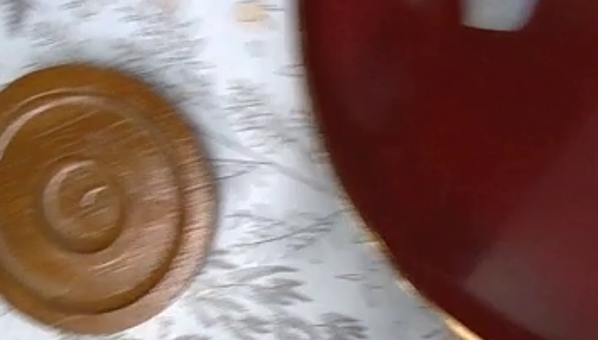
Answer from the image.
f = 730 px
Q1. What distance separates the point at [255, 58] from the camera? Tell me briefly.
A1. Looks like 293 millimeters.

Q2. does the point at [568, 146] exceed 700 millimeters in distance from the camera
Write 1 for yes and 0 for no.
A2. 0

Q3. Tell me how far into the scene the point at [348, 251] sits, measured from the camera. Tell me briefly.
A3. It's about 295 millimeters away.

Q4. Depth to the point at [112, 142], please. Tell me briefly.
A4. Maybe 292 millimeters.

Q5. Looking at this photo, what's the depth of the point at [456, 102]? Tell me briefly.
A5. 284 millimeters, roughly.

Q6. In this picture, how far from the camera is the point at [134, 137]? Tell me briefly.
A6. Close to 290 millimeters.

